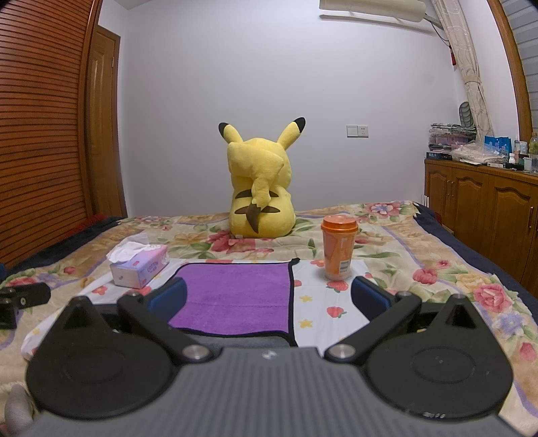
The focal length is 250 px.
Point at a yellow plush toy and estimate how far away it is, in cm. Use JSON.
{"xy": [258, 163], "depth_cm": 76.8}
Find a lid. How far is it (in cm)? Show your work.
Location: (331, 222)
Edges: (322, 223), (356, 223)
Size in pixels = 356 - 322 = 34 px
True size ≈ 7.0 cm
Distance from the camera = focal length × true size / size in pixels = 250 × 7.0 / 34 = 51.5 cm
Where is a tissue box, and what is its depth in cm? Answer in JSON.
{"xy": [133, 273], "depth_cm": 48.3}
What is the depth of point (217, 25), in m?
1.470
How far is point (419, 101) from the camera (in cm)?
151.3
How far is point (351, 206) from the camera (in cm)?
108.1
